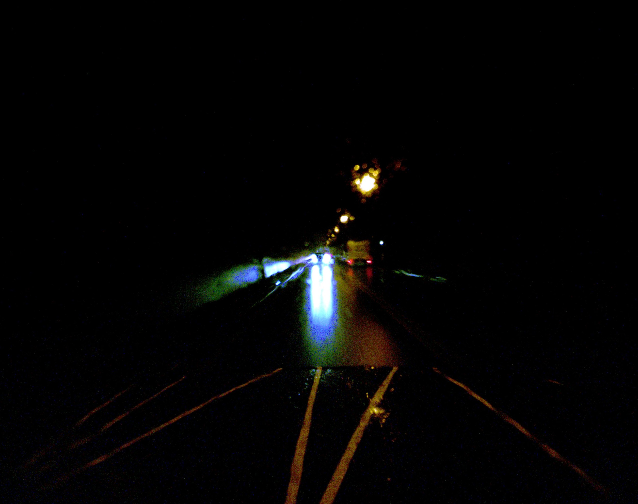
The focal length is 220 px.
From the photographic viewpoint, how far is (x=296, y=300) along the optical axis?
806 cm

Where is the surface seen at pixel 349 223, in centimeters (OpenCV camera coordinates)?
(346, -366, 2618)

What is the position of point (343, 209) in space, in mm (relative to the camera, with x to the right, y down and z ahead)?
(1875, -3562, 17858)

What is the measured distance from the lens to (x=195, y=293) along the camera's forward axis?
19.1 ft

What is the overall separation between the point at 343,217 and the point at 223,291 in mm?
16187

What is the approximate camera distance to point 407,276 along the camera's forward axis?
1420 cm

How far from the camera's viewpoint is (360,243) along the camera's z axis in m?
19.3

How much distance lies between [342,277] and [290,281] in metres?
3.42

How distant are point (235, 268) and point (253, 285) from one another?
1951mm

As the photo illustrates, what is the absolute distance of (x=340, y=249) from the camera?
19341 millimetres

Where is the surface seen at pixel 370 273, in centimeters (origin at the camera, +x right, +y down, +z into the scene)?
(432, 166, 1934)

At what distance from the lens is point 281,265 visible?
60.6ft

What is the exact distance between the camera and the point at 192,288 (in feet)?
18.8

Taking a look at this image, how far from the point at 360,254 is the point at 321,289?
9762 millimetres

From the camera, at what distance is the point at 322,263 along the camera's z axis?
2814 centimetres

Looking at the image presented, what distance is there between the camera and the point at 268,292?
9104 mm

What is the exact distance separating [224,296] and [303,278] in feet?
24.7
